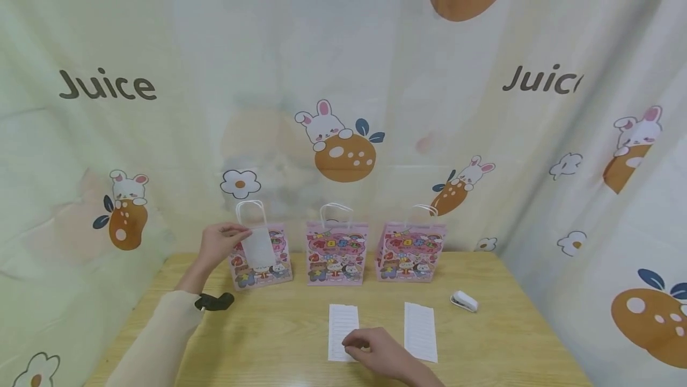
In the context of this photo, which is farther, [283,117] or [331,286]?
[331,286]

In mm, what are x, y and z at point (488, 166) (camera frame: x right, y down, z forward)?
(403, -78, 683)

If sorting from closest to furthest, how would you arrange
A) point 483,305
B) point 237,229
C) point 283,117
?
point 283,117
point 237,229
point 483,305

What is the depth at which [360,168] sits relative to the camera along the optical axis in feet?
1.944

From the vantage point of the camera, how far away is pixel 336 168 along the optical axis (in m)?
0.593

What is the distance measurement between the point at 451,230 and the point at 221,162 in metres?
0.685

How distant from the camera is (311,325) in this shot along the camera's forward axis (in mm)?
630

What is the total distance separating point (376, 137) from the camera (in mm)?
545

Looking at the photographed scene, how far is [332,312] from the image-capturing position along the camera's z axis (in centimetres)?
65.3

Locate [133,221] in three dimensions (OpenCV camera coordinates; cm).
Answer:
(-47.7, 7.4, 63.5)

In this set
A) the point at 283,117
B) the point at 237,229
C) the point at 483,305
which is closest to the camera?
the point at 283,117

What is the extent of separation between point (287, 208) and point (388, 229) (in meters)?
0.269

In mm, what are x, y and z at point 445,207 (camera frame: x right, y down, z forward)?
(320, 44, 744)

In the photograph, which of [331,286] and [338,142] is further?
[331,286]

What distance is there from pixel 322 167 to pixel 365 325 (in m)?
0.427

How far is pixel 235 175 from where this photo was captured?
600mm

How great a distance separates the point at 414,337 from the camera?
1.954ft

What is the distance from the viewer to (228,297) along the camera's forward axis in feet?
1.683

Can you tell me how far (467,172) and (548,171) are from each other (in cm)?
22.4

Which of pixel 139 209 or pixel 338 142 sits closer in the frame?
pixel 338 142

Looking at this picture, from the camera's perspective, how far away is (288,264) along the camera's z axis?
701 mm

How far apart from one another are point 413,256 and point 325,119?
44.3 centimetres

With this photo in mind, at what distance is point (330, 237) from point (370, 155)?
0.234 m
